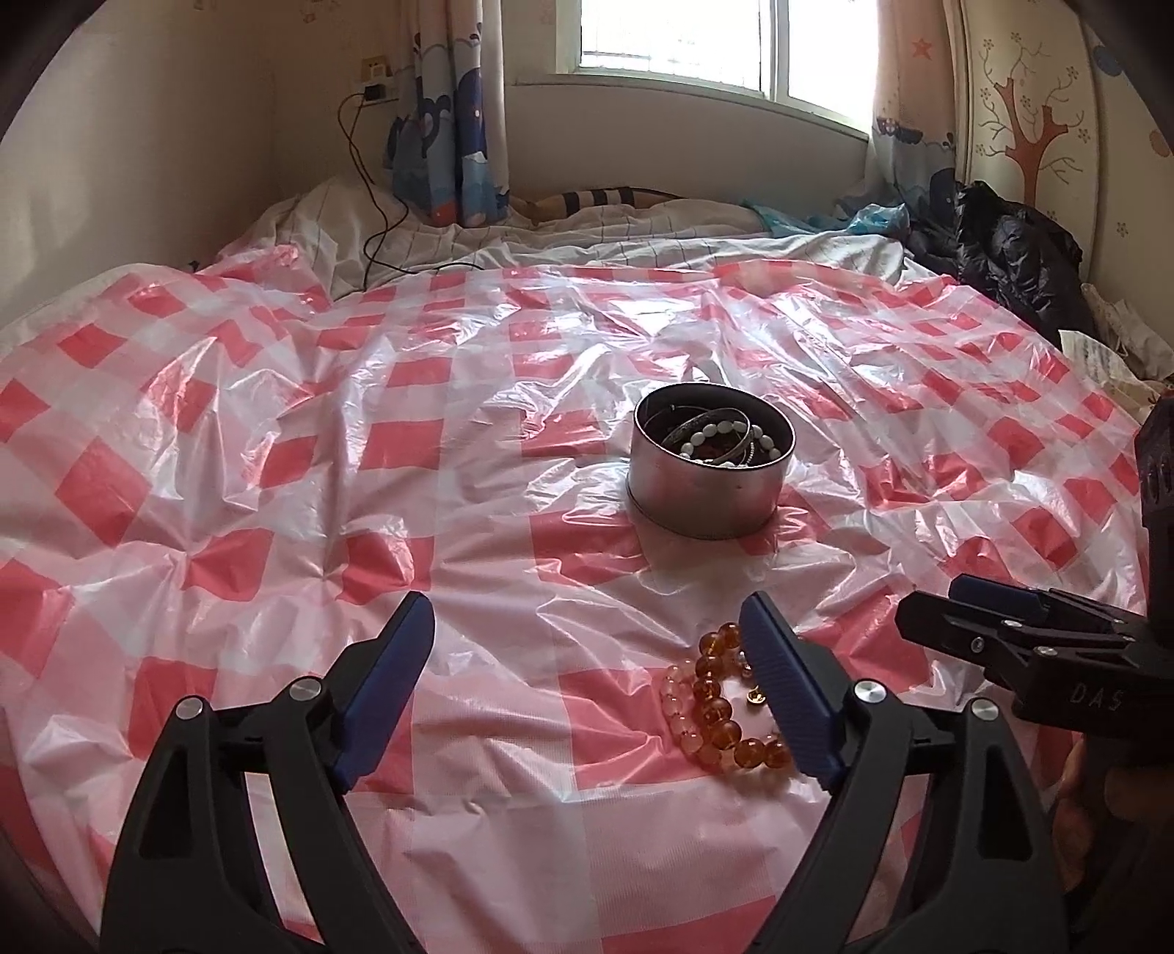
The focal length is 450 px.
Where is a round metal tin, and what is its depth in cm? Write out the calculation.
Pixel: (701, 495)
Opposite edges: (631, 436), (782, 486)
Span in pixels = √((782 − 631)² + (486 − 436)²) = 159 px
Actual span ≈ 8.9 cm
Depth = focal length × actual span / span in pixels = 450 × 8.9 / 159 = 25.2 cm
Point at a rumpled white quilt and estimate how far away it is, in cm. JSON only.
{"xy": [587, 235], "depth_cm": 82.5}
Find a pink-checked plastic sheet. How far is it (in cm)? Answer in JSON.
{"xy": [293, 455], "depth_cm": 29.1}
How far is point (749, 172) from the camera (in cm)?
100.5
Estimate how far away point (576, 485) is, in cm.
27.7
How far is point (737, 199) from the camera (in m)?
1.052
